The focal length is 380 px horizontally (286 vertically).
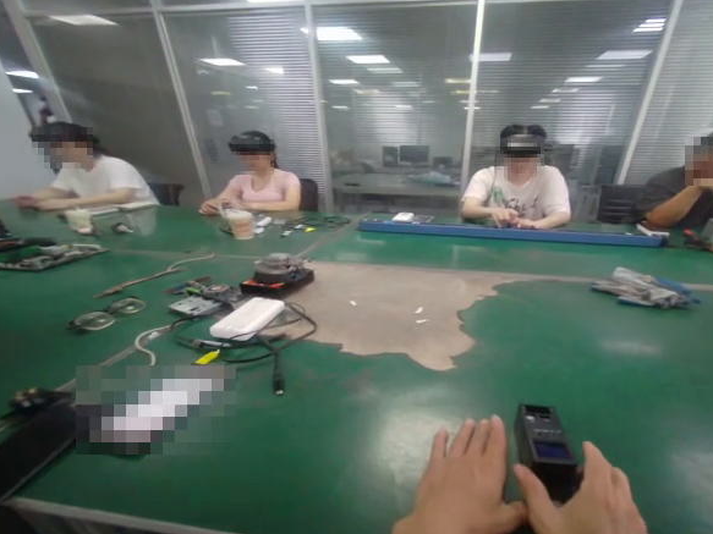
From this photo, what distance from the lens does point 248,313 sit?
2.501 feet

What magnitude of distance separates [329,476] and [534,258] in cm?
140.4

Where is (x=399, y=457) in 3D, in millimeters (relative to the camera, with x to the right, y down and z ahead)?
(51, 284, 412)

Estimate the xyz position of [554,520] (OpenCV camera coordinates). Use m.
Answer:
(0.167, 0.284, 0.286)

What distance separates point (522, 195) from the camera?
1.827 meters

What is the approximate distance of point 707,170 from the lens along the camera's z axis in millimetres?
1577

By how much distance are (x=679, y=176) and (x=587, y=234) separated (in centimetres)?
79.6

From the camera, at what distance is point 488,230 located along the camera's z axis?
1.404 m

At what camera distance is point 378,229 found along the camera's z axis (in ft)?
5.019

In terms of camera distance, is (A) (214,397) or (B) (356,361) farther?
(B) (356,361)

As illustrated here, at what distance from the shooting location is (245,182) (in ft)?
8.508

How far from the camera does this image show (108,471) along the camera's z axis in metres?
0.447

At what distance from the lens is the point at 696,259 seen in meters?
1.223

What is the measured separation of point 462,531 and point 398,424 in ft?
0.581

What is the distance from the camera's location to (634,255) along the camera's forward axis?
1367 millimetres

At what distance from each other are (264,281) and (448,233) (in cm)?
79.1

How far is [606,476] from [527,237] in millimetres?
1268

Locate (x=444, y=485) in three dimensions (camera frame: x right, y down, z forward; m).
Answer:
(0.084, 0.274, 0.339)

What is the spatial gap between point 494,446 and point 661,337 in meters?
0.517
